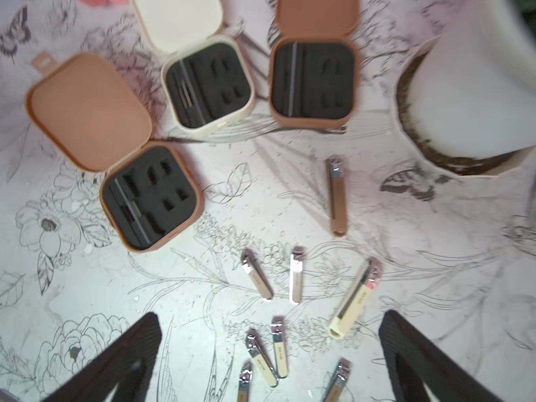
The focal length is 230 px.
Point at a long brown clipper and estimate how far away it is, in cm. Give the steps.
Position in the image: (336, 194)
Endpoints: (334, 156), (339, 236)
Span in the image = sqrt((339 - 334)^2 + (236 - 156)^2) = 80 px
Physical span: about 8.8 cm
Depth = focal length * physical span / span in the image = 230 * 8.8 / 80 = 25.3 cm
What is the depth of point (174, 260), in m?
0.278
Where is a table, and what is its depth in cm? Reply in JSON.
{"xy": [57, 278], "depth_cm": 28.7}
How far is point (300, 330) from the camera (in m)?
0.254
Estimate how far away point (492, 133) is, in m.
0.209
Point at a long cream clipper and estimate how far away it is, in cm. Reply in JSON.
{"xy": [354, 295], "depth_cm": 24.2}
